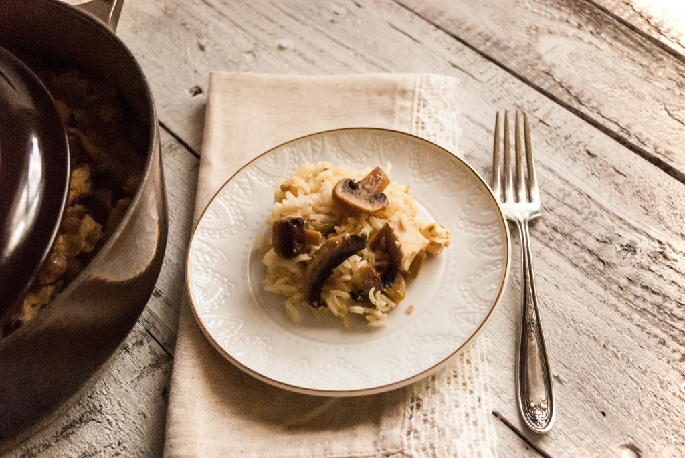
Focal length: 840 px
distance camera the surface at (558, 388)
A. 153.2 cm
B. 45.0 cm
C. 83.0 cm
B.
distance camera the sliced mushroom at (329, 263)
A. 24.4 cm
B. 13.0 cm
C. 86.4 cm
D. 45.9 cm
D.
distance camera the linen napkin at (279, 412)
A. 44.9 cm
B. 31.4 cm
A.
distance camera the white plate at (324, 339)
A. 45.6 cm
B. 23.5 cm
A.
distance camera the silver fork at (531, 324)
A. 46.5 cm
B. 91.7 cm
A.
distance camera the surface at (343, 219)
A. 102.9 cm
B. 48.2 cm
B.
